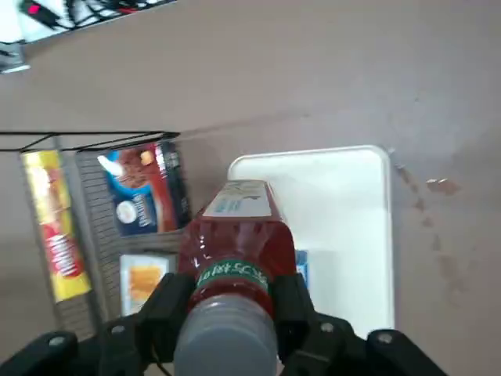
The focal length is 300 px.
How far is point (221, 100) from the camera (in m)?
0.537
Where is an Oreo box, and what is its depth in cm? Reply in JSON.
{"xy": [146, 188], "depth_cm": 52.1}
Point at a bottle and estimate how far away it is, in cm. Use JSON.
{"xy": [236, 344], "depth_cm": 9.8}
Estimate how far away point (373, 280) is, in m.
0.516
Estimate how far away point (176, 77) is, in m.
0.552
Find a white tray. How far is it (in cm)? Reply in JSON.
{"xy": [331, 192], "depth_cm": 51.3}
